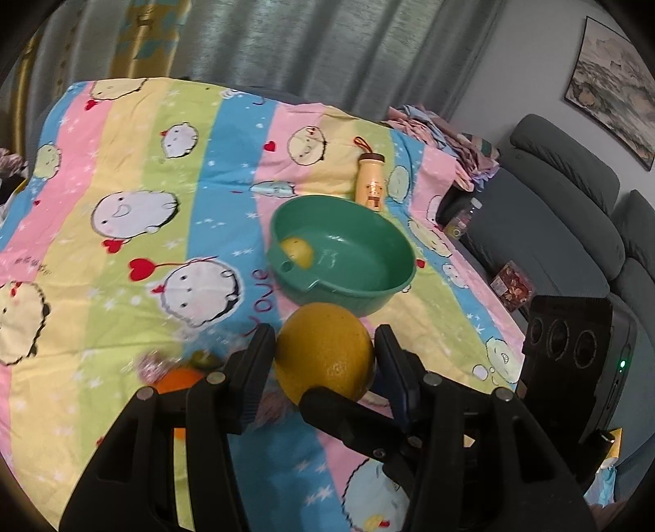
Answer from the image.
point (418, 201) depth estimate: 29.0 inches
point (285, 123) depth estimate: 18.9 inches
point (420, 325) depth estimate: 14.5 inches
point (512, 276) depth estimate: 22.7 inches
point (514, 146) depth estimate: 30.9 inches
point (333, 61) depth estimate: 29.6 inches
